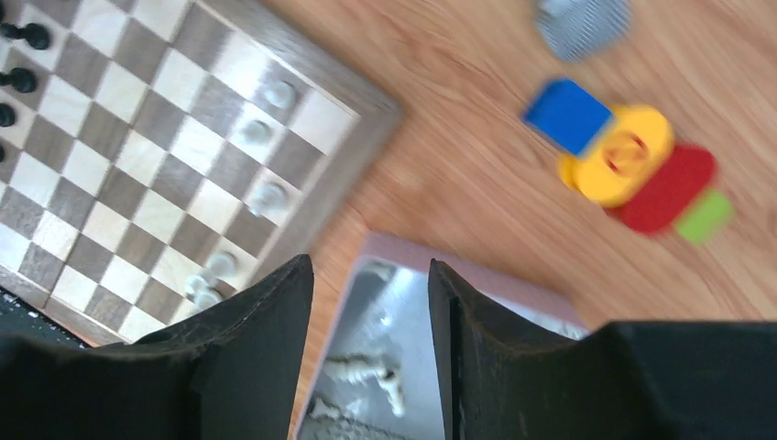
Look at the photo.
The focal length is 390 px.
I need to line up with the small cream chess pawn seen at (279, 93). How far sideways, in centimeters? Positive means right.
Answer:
-6.1
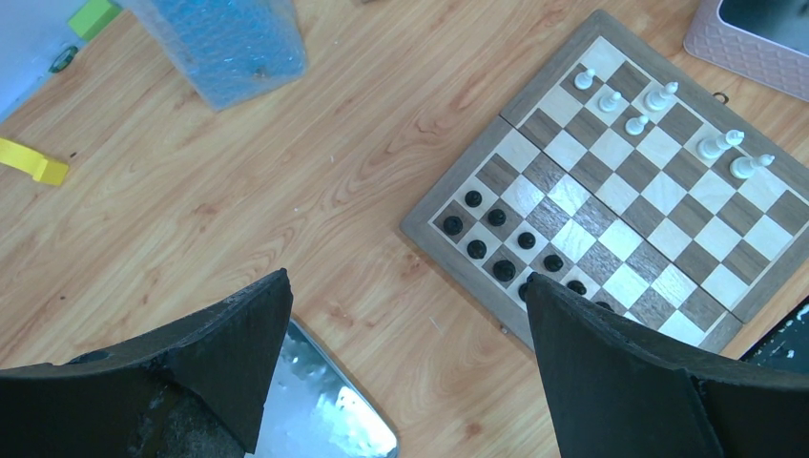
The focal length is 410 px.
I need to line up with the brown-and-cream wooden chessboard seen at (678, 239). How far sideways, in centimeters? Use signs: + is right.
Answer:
24.2
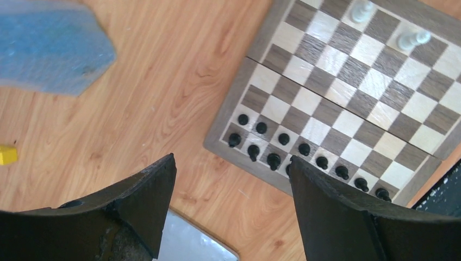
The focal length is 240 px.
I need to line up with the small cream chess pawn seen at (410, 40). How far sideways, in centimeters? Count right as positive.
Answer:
19.3
